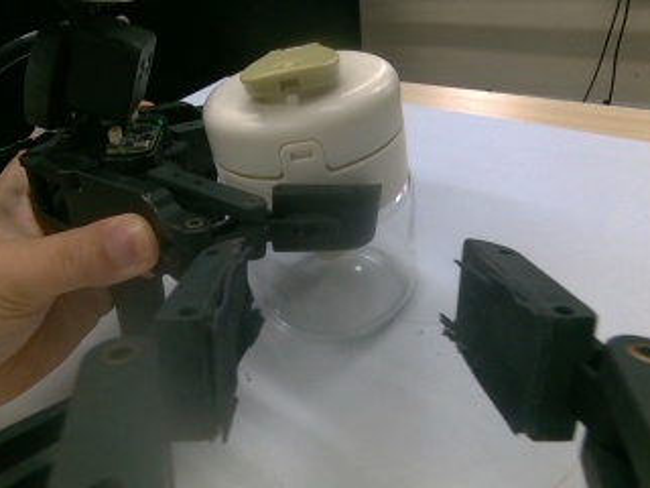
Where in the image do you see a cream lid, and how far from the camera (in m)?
(315, 116), 0.145 m

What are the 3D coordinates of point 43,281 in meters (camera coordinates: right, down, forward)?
(-0.089, 0.012, 0.136)

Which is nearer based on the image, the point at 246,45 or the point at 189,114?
the point at 189,114

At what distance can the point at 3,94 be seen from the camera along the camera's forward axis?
2.141ft

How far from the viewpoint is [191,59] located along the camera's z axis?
86.1 centimetres

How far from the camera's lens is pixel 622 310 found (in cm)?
20.4

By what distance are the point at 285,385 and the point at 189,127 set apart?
126 mm

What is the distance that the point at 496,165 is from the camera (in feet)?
1.03

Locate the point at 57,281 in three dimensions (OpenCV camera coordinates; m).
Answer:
(-0.084, 0.012, 0.136)

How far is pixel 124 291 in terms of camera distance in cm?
18.1

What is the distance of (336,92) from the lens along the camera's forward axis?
151 millimetres

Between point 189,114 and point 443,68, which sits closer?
point 189,114

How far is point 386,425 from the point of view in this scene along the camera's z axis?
17.9 centimetres

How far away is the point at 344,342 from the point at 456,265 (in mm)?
77

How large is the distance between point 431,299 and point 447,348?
0.101ft

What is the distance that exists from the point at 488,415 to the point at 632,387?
12.5cm

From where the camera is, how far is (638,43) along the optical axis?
3.760 feet

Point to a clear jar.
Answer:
[342, 291]

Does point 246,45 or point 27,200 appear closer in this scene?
point 27,200
